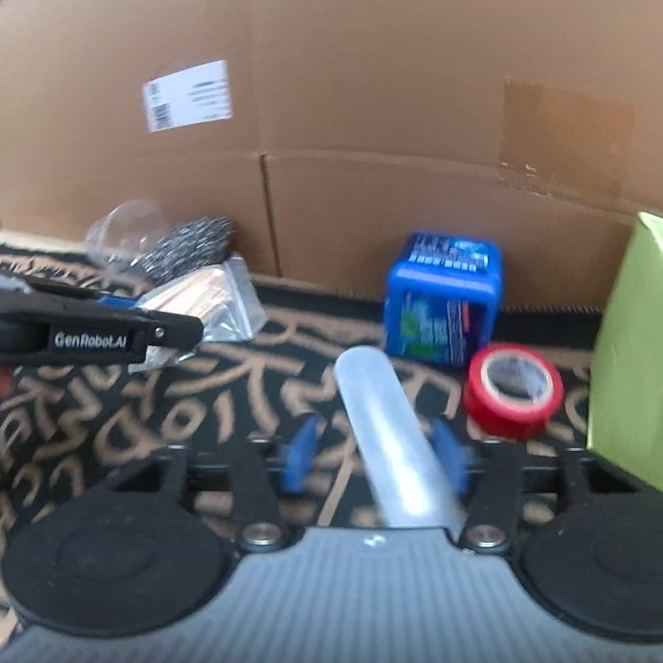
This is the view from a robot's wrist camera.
Query: nearer the camera? the lime-green box or the blue tin @ (442, 305)
Result: lime-green box
Query: Can you estimate how wide the blue tin @ (442, 305) actually is (inches)? Digits only.
Result: 2.1
